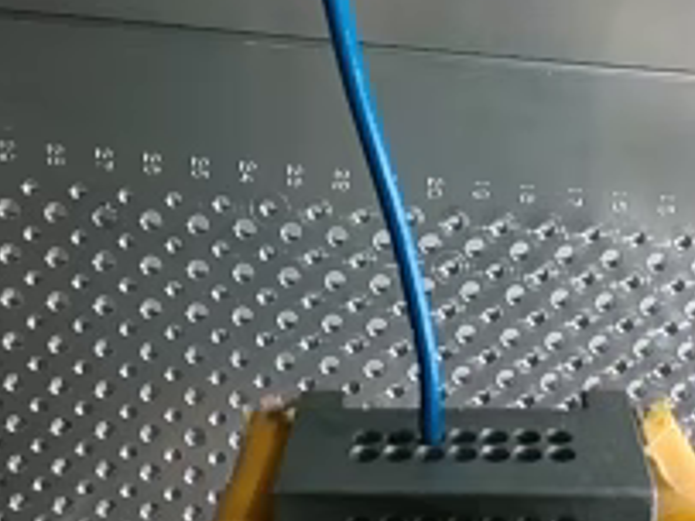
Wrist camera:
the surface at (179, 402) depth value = 47.5 cm.
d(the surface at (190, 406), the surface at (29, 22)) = 17.6 cm.
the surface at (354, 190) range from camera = 44.2 cm.
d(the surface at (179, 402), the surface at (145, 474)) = 4.2 cm.
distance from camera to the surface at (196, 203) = 44.9 cm.
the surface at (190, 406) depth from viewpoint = 47.5 cm.
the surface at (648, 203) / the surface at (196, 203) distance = 19.3 cm.
